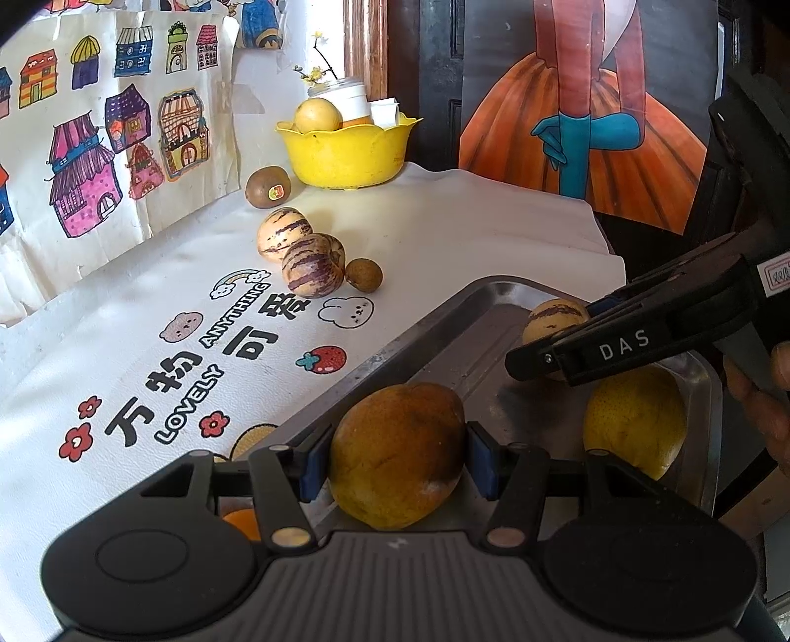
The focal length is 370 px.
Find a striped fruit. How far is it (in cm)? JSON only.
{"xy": [314, 263], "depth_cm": 24.9}
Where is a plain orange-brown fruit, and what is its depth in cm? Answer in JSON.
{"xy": [396, 458], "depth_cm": 11.4}
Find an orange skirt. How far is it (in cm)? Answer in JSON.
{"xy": [648, 183], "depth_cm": 64.6}
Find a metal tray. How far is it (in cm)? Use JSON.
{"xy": [459, 346], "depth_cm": 23.8}
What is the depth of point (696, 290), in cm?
8.4
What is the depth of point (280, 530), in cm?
6.1
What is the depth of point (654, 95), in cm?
50.8
